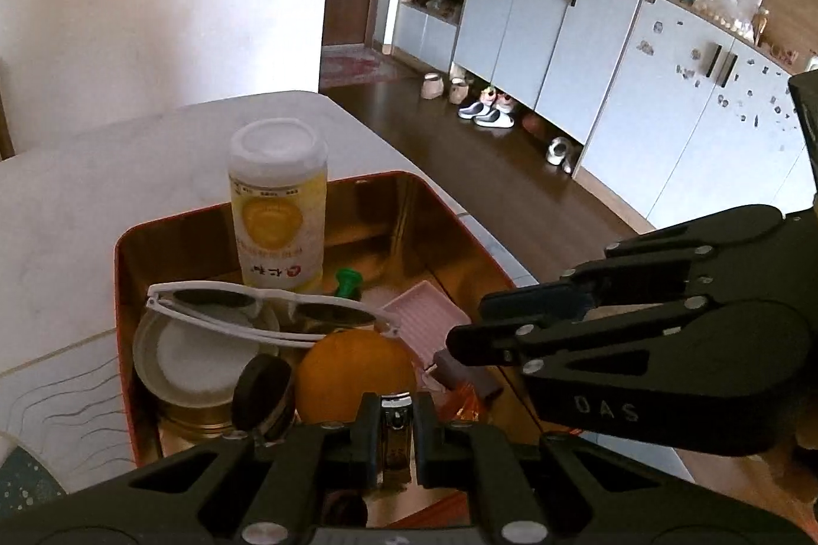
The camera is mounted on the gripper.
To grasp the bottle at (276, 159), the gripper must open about 4 cm.
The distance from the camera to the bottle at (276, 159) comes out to 17 cm.
